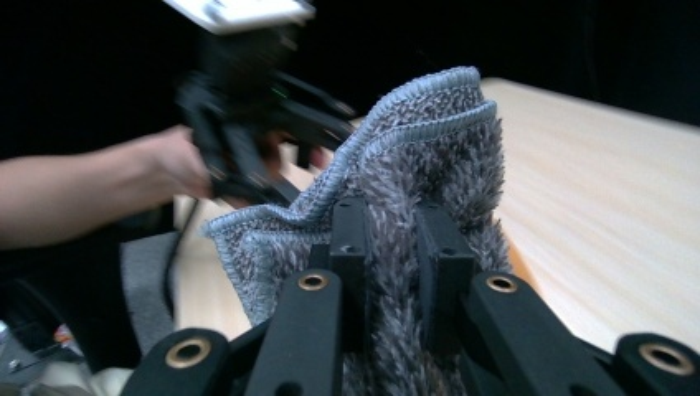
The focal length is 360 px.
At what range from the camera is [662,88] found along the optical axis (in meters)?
1.230

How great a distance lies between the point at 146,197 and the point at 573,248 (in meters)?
0.372

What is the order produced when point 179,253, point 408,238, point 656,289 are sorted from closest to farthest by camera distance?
1. point 408,238
2. point 656,289
3. point 179,253

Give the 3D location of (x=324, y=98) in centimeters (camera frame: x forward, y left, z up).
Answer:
(23.8, 1.7, 6.6)

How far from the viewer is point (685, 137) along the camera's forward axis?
0.421m

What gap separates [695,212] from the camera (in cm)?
31.6

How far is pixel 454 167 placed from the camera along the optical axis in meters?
0.100

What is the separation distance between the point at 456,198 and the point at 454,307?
36 mm

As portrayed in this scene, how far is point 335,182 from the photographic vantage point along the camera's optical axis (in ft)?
0.346

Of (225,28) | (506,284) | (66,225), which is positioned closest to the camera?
(506,284)

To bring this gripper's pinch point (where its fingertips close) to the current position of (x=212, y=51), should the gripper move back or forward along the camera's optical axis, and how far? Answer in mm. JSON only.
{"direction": "forward", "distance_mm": 70}

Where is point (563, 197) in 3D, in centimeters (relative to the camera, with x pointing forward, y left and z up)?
(36.3, -21.8, 0.1)

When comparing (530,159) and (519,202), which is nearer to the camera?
(519,202)

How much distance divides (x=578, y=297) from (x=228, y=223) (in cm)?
26.3

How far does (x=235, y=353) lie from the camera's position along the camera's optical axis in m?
0.064

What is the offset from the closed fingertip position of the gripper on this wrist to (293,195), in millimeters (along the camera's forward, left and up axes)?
(71, 38, 8)

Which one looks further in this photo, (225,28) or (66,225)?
(66,225)

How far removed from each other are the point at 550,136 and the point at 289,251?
1.568 feet

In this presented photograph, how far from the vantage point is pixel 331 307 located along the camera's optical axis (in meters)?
0.062

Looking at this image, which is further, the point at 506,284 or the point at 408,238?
the point at 408,238

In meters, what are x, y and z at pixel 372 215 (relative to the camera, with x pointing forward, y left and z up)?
(0.094, -0.006, -0.005)

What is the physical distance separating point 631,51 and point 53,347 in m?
2.152

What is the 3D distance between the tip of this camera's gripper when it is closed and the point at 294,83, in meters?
0.158

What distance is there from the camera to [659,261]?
27.8cm

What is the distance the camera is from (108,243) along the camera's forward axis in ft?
1.284

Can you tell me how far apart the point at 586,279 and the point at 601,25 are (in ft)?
4.662

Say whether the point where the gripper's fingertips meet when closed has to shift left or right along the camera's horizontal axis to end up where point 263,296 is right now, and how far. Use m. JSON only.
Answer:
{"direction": "left", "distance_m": 0.033}
